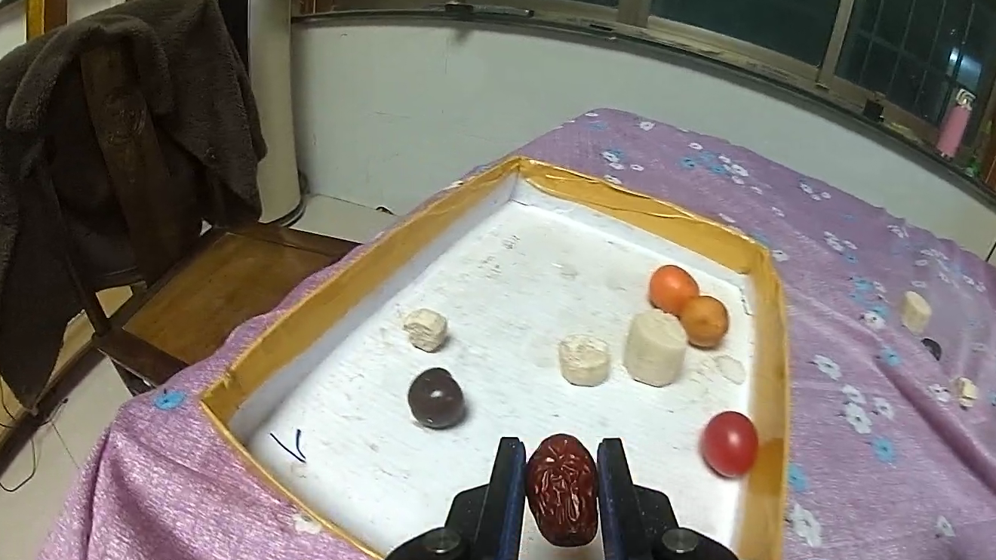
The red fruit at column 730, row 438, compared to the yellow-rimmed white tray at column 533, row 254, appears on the right side in the image.
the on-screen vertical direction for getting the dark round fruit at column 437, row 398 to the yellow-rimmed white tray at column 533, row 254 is up
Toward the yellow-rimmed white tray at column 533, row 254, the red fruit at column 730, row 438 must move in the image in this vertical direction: up.
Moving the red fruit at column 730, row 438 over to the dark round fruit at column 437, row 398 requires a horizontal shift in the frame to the left.
